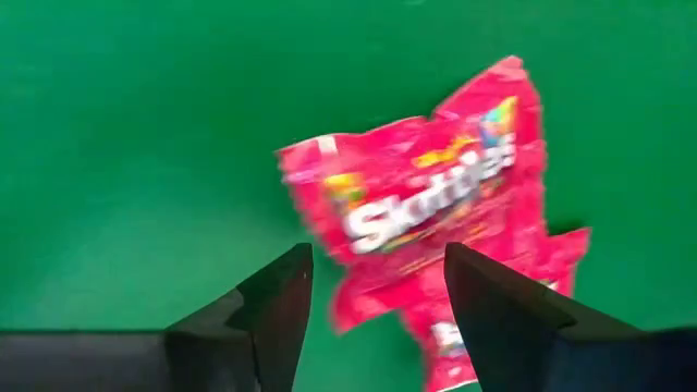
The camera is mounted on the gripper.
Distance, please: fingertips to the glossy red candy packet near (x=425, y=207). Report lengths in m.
0.022 m
